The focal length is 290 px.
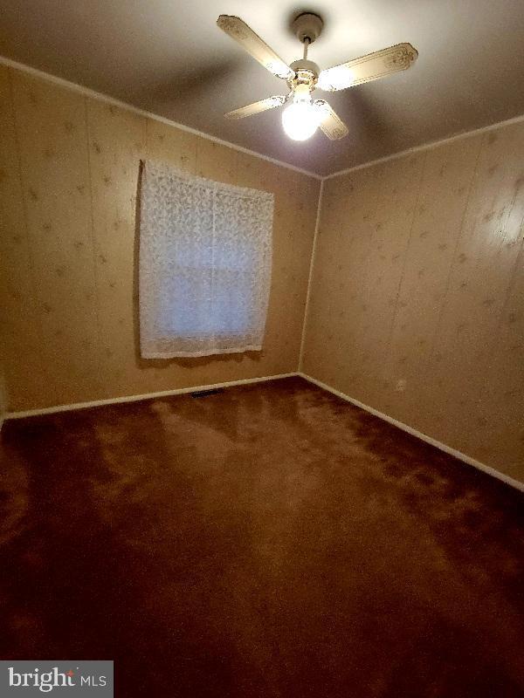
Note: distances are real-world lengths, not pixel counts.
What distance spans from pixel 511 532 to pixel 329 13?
2.64 meters

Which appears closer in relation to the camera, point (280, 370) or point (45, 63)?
point (45, 63)

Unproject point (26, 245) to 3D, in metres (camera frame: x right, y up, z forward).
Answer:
(-1.60, 0.71, 2.01)

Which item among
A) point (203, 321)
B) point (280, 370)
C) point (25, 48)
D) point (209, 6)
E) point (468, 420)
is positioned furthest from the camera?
point (280, 370)

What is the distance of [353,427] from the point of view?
2555 mm

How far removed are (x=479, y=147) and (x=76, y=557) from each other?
130 inches

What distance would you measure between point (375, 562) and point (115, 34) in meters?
2.82

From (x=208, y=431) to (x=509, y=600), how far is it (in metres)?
1.85

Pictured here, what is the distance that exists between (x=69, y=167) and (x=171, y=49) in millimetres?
1059

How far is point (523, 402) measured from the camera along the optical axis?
1.91 metres

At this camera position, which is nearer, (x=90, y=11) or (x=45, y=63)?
(x=90, y=11)

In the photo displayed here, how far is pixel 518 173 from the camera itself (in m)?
1.89

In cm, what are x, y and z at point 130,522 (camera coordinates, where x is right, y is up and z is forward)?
(-64, -84, 143)

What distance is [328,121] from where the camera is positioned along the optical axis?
1.49 metres

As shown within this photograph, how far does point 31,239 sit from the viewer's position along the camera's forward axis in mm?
2018

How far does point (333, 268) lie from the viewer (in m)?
3.19

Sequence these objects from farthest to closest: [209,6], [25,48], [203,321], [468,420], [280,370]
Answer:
[280,370] > [203,321] > [468,420] > [25,48] > [209,6]

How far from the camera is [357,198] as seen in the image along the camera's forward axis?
9.48 feet

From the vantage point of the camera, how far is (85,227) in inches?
85.4

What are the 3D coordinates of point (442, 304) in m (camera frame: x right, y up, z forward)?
(1.40, 0.34, 2.29)

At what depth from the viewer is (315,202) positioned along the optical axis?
10.7 feet

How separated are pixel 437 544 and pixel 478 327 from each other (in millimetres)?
1455

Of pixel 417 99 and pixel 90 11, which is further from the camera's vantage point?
pixel 417 99
